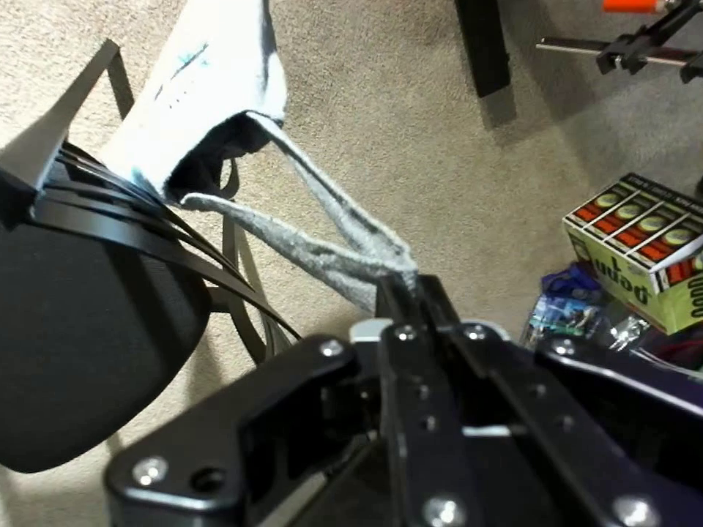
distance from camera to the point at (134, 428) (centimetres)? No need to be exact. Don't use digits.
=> one hundred forty-one centimetres
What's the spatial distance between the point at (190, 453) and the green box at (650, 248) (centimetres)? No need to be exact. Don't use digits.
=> one hundred forty-three centimetres
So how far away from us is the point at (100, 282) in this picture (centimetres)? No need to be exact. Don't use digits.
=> seventy centimetres
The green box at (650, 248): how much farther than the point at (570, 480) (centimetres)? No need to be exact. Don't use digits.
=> one hundred twenty-four centimetres
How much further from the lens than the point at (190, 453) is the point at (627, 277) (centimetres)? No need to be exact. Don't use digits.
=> one hundred thirty-one centimetres
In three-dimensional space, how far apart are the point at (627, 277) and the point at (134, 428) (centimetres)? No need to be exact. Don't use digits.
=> one hundred thirty-four centimetres
